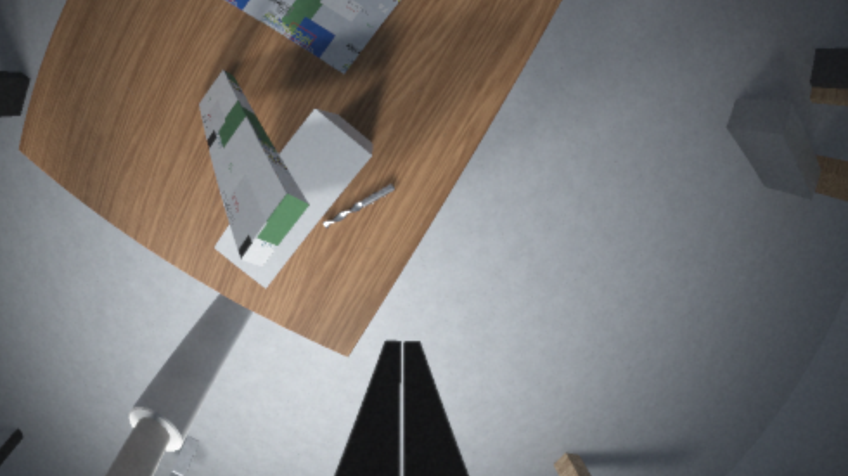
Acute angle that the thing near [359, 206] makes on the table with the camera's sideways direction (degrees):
28
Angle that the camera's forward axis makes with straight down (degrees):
19
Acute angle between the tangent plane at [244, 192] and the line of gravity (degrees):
38
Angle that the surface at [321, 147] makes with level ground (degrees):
0
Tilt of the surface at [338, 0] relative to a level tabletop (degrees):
0
